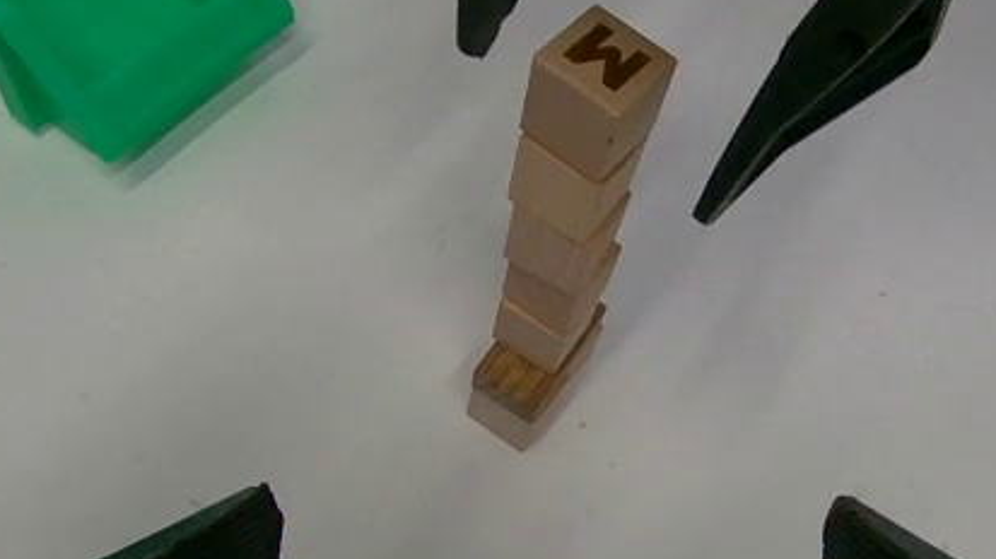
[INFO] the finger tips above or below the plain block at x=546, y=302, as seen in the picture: below
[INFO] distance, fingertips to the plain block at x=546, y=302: 197 millimetres
